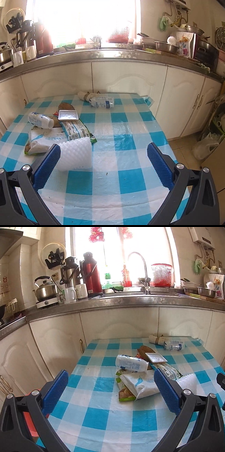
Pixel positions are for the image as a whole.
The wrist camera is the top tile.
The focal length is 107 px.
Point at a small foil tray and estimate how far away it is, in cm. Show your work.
Location: (68, 115)
Endpoints: (58, 115), (78, 115)
Size in the image = 78 - 58 = 20 px
Actual size ≈ 6.3 cm
Depth = focal length · actual size / size in the image = 107 · 6.3 / 20 = 33.7 cm
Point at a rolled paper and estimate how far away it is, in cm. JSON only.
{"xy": [85, 96], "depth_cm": 45.9}
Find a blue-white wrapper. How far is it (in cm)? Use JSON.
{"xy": [74, 130], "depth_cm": 28.8}
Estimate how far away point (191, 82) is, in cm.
51.6
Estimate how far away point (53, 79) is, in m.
0.47
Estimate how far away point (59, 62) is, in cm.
40.8
